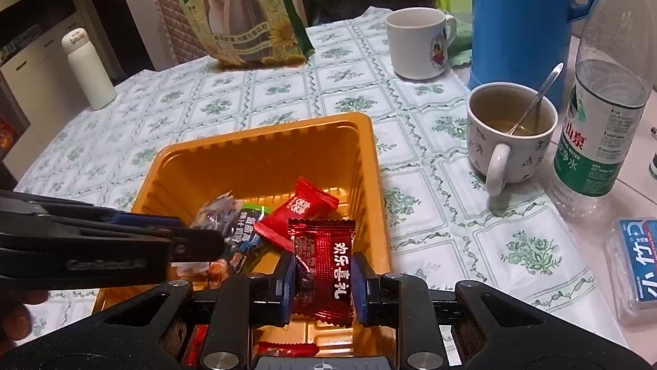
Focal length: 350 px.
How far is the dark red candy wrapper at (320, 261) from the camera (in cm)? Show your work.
True size ≈ 4.2 cm
Opposite edges: (318, 320), (322, 219)
Size in pixels = √((322 − 318)² + (320 − 219)²) = 101 px
Depth = focal length × true size ÷ size in pixels = 350 × 4.2 ÷ 101 = 14.6 cm
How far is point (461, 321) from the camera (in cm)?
7.9
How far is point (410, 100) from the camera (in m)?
0.416
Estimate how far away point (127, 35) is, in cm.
269.0
